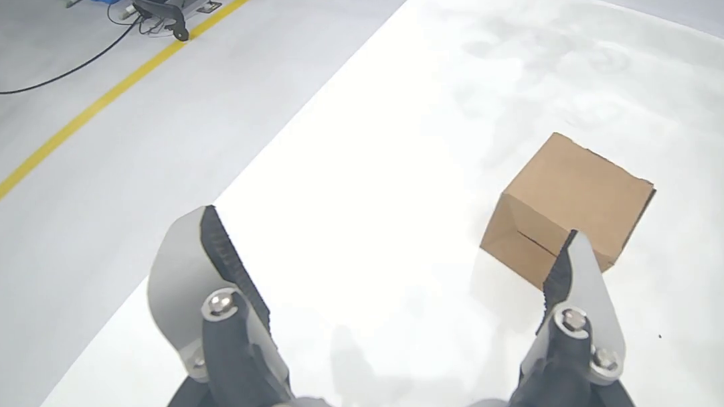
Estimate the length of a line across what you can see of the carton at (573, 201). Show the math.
Actual span: about 11.0 cm
Opposite edges: (528, 281), (600, 155)
Apparent span = sqrt((600 - 528)^2 + (281 - 155)^2) = 145 px
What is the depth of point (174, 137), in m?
1.25
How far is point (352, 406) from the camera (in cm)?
21.4
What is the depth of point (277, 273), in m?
0.27
